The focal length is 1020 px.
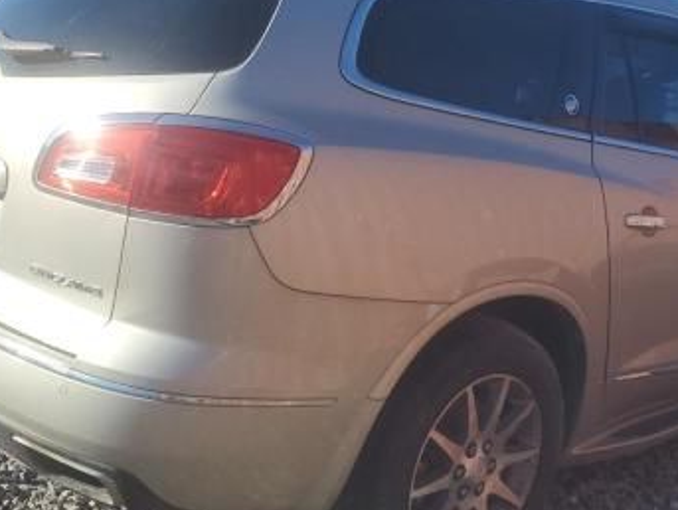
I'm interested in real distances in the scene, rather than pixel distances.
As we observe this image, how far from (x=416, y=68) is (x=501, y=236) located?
49 centimetres

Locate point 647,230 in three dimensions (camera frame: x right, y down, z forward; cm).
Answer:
(96, -8, 313)

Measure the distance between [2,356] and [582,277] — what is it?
1.57 m

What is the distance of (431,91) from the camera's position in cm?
266

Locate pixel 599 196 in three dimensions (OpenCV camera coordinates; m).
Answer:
(0.76, -0.17, 2.96)

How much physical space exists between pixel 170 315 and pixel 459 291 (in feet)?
2.45

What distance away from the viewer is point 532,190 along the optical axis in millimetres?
2760

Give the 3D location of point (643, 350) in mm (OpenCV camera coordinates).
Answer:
(985, 310, 3270)

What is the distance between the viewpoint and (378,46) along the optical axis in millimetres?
2598

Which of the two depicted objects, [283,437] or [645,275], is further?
[645,275]

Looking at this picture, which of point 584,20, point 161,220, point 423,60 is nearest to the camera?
point 161,220

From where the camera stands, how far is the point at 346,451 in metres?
2.50

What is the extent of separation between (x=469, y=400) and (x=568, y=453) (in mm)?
618

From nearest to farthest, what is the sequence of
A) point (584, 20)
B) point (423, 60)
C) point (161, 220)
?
1. point (161, 220)
2. point (423, 60)
3. point (584, 20)

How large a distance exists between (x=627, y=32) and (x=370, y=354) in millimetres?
1561

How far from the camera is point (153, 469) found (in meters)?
2.30

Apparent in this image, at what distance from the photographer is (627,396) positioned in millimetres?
3303

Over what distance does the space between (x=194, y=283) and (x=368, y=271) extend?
418mm

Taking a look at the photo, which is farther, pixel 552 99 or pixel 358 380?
pixel 552 99

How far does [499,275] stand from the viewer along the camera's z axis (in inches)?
105

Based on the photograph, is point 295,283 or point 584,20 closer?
point 295,283

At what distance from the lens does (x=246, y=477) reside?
2395 mm

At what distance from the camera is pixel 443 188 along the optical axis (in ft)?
8.34
